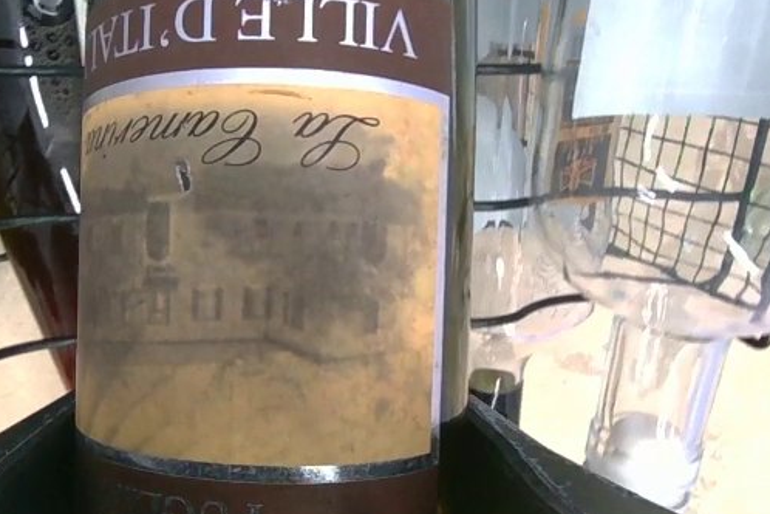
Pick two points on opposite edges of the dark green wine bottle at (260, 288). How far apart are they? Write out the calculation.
Real span ≈ 6.6 cm
Edge pixels: (81, 285), (466, 293)
Span in the image = sqrt((466 - 81)^2 + (293 - 285)^2) = 385 px
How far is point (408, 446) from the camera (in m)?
0.105
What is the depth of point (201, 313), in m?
0.099
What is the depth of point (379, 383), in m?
0.103
